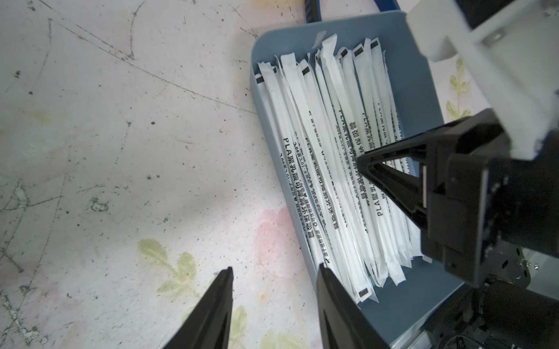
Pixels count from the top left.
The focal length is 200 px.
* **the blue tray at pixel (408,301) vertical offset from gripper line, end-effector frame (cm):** down by 11.2
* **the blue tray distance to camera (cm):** 19.8
